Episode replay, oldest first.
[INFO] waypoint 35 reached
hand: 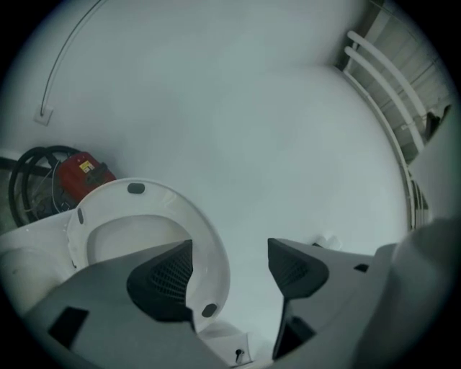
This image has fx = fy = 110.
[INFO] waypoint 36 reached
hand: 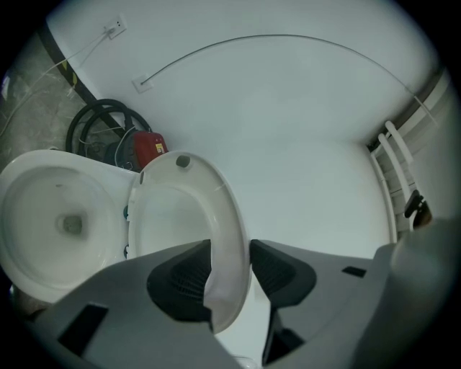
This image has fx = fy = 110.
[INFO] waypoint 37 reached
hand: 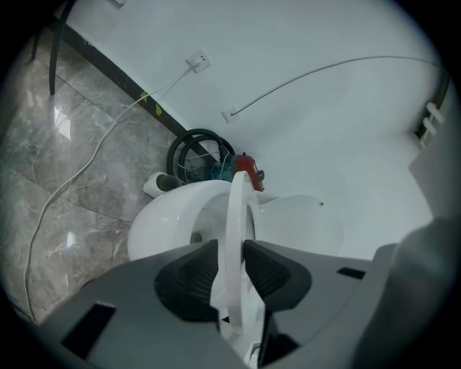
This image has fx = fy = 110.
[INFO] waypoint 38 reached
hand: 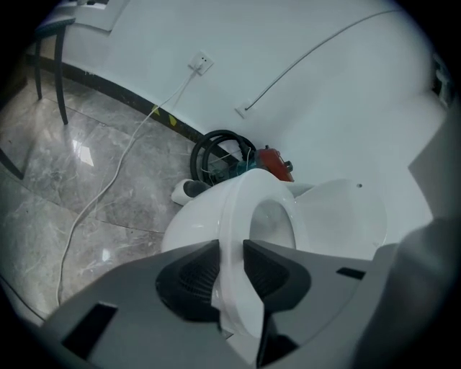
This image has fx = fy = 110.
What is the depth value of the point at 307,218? Looks like 38 centimetres.
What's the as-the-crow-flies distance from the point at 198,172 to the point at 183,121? Just about 33 centimetres.
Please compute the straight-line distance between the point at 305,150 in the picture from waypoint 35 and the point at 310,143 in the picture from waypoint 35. 5 centimetres or so.
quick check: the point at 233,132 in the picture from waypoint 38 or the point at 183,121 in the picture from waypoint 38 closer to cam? The point at 183,121 in the picture from waypoint 38 is the nearer one.
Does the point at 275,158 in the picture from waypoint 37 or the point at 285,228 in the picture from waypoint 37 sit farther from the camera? The point at 275,158 in the picture from waypoint 37 is deeper.
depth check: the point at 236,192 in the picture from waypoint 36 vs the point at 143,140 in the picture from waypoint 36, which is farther The point at 236,192 in the picture from waypoint 36.
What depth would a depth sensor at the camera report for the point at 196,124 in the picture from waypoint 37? 63 centimetres or so.
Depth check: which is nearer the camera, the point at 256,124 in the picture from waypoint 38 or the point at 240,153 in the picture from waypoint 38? That would be the point at 256,124 in the picture from waypoint 38.
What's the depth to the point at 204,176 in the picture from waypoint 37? It's 72 centimetres away.
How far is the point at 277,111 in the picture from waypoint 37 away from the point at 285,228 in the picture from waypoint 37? It's about 67 centimetres.
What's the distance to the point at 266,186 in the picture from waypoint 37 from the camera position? 94 centimetres or so.
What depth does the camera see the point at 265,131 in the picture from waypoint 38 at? It's 69 centimetres away.
